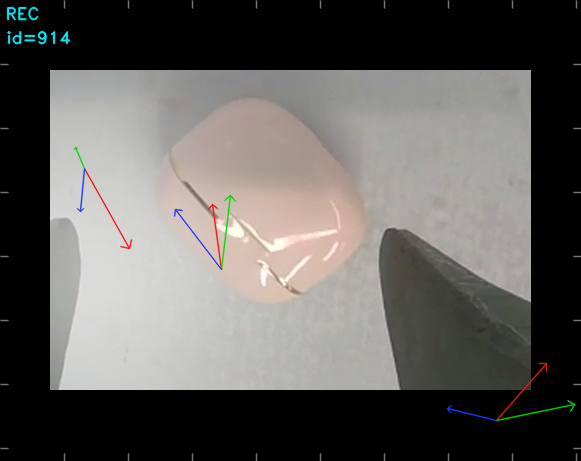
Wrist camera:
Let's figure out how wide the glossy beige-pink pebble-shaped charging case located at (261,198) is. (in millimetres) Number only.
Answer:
52
